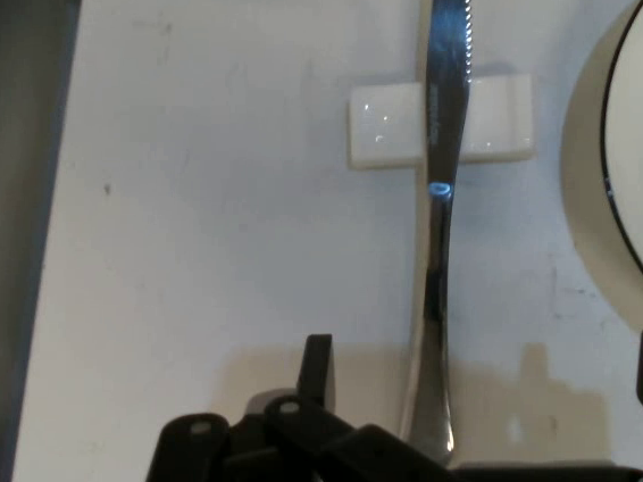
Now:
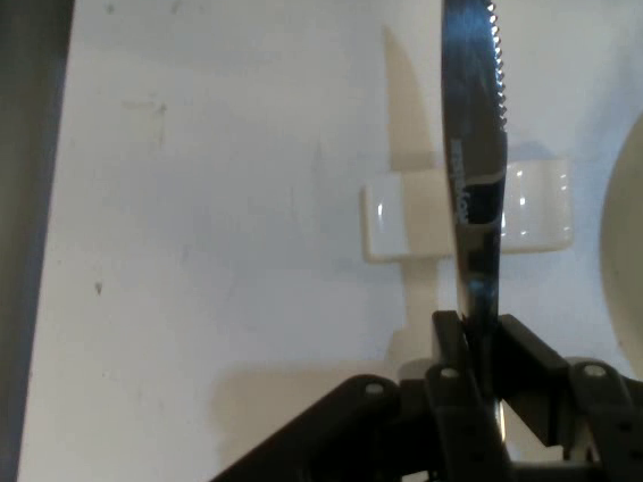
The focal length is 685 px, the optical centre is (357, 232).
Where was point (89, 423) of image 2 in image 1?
[97, 310]
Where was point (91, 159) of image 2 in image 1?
[102, 73]
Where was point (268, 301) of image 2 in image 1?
[260, 204]
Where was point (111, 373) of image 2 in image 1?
[118, 266]
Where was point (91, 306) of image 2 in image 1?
[101, 206]
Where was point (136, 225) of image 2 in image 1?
[143, 134]
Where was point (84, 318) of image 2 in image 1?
[94, 217]
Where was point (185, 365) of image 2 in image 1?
[185, 260]
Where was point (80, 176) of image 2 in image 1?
[92, 88]
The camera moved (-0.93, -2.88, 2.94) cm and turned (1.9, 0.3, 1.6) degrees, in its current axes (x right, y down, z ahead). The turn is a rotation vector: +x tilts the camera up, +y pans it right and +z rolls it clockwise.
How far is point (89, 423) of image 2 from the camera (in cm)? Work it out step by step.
Match in image 1: (97, 310)
Lens distortion: small
With the camera's turn undone = (97, 310) rotated by (-1.9, -0.3, -1.6) degrees = (94, 341)
Shift in y = 341 − 423 = -82 px
Pixels from centre = 341 − 232 = 109 px
Depth = (focal length × move down − pixels from centre × move ahead) / shift = (685 × (-2.88) − 109 × 2.94) / (-82) = (-1972.8 − 320.46) / (-82) = -2293.26 / (-82) = 28.0 cm
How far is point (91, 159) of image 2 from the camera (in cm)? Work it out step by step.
Match in image 1: (102, 73)
Lens distortion: small
With the camera's turn undone = (102, 73) rotated by (-1.9, -0.3, -1.6) degrees = (96, 104)
Shift in y = 104 − 159 = -55 px
Pixels from centre = 104 − 232 = -128 px
Depth = (focal length × move down − pixels from centre × move ahead) / shift = (685 × (-2.88) − (-128) × 2.94) / (-55) = (-1972.8 − (-376.32)) / (-55) = -1596.48 / (-55) = 29.0 cm
